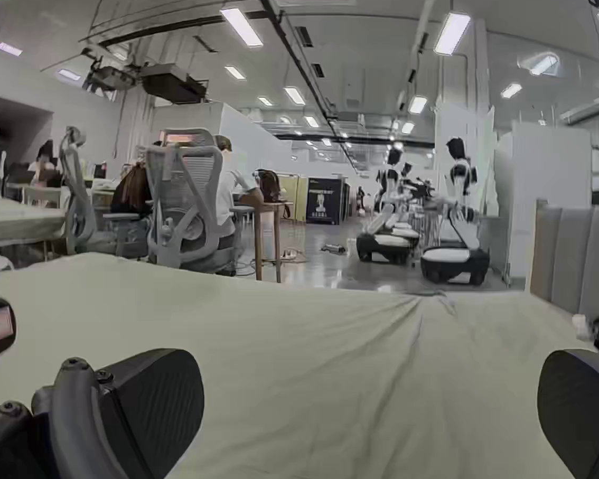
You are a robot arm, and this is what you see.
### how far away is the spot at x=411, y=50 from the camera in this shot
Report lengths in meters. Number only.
5.327

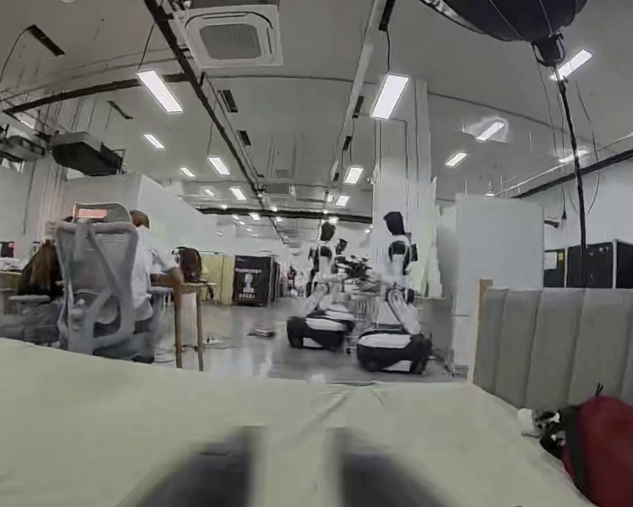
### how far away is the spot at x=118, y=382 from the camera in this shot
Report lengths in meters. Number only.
0.779

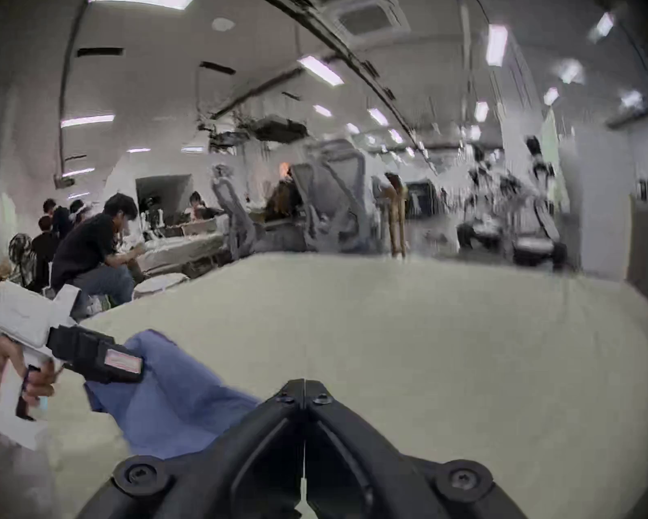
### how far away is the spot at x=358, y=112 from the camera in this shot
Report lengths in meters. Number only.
6.557

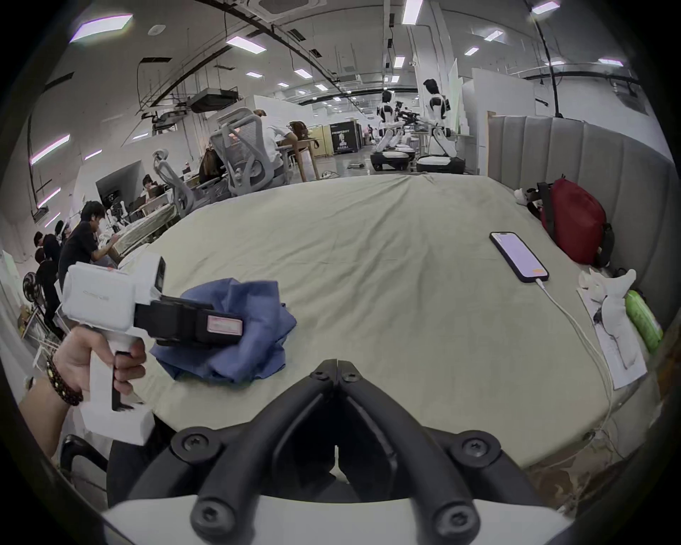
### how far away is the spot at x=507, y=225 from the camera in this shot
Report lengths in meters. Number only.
0.403

